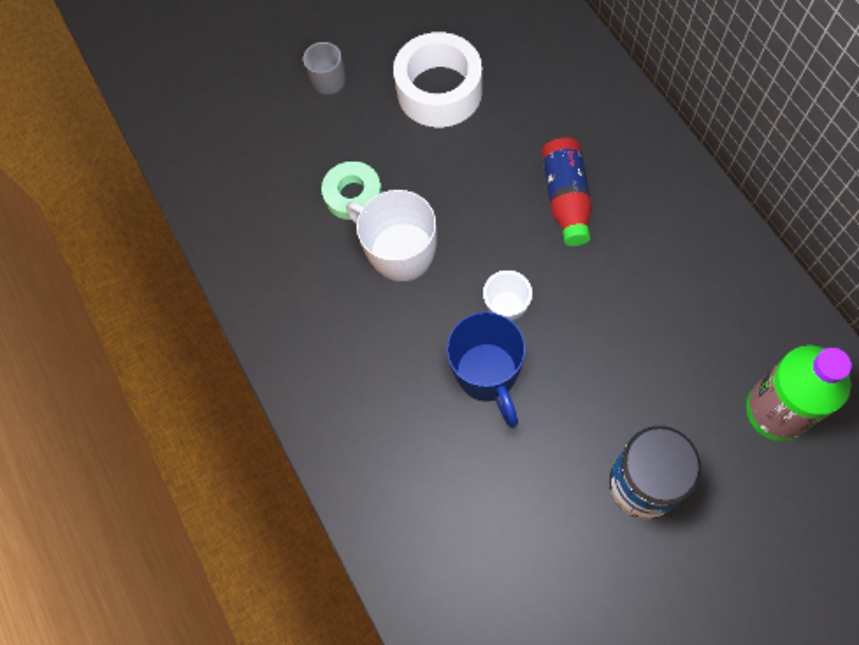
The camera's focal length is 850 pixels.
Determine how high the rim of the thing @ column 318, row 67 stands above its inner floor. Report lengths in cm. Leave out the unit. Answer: 4.0
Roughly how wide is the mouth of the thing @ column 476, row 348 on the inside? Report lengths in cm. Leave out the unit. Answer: 7.7
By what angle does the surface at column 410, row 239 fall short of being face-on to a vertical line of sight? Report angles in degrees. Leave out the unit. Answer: 0
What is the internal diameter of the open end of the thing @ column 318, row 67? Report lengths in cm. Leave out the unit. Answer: 4.2
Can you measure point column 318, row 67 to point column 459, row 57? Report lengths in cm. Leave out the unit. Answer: 18.4
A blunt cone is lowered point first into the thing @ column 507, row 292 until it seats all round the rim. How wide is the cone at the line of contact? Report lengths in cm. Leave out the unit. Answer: 4.7
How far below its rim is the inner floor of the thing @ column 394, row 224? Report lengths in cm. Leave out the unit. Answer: 7.0
